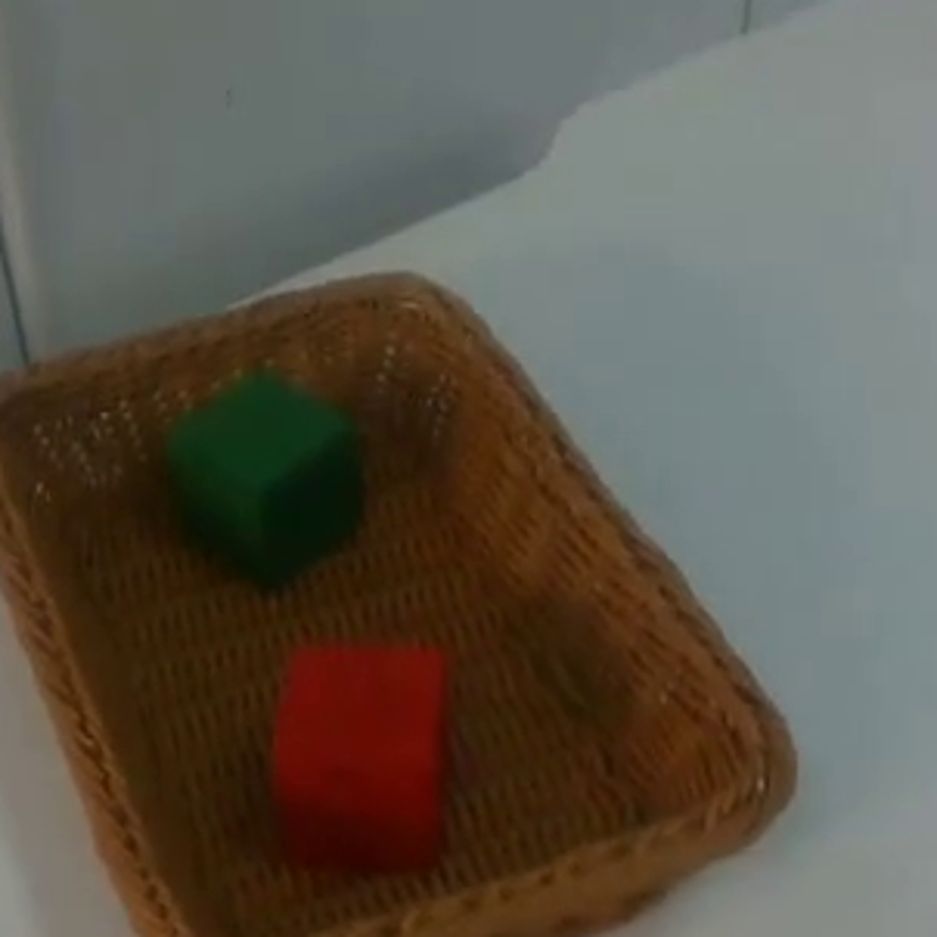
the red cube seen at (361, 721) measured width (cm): 5.0
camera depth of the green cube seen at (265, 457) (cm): 65.3
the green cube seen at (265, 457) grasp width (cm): 6.7
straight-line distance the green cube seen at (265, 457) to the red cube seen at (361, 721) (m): 0.127
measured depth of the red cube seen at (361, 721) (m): 0.564
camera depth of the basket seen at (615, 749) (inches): 23.9
